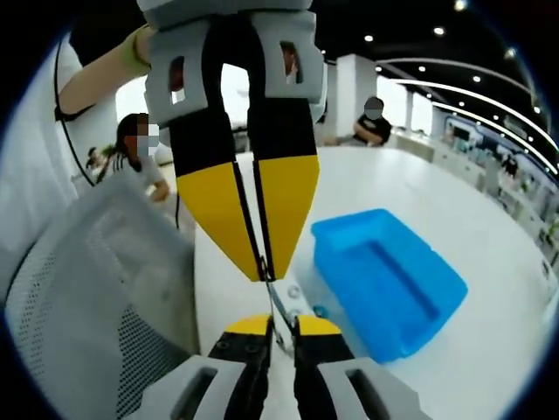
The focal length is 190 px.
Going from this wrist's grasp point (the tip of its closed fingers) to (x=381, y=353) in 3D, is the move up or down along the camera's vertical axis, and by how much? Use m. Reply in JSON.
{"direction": "down", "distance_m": 0.051}

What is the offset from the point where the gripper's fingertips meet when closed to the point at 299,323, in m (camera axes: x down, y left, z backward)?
(-0.006, -0.006, 0.033)

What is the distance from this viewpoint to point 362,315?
5.55 inches

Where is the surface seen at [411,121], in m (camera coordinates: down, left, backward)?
(-2.925, -3.714, -3.689)

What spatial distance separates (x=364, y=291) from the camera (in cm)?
13.7

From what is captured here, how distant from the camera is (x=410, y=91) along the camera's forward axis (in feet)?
10.395

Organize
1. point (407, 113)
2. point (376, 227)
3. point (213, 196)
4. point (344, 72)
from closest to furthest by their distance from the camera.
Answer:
1. point (213, 196)
2. point (376, 227)
3. point (344, 72)
4. point (407, 113)

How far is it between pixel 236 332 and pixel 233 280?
5.39 inches

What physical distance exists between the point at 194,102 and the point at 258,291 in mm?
190

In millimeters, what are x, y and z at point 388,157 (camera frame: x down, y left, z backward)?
(-314, -510, -738)

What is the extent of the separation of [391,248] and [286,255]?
0.703ft

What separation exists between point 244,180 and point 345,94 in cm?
352.2

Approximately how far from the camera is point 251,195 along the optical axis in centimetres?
39.6

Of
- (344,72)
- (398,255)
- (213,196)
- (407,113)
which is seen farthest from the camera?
(407,113)

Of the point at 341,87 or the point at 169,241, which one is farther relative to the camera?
the point at 341,87

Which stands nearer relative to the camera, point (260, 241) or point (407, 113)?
point (260, 241)

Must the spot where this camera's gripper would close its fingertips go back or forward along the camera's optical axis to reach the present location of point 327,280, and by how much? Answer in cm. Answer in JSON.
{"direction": "forward", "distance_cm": 7.4}

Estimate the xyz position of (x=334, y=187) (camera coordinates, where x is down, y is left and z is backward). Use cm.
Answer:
(-8.6, -12.7, -42.4)

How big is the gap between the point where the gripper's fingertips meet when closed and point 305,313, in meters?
0.060

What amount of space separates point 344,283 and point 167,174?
3552 millimetres

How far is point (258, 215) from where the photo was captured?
329 mm

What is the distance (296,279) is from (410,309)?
14.4 cm

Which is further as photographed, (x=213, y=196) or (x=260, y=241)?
(x=260, y=241)

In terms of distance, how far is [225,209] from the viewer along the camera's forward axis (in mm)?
64

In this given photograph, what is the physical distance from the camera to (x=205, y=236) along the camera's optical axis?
28.0 centimetres

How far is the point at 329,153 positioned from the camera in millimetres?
718

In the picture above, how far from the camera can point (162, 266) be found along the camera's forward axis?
0.190m
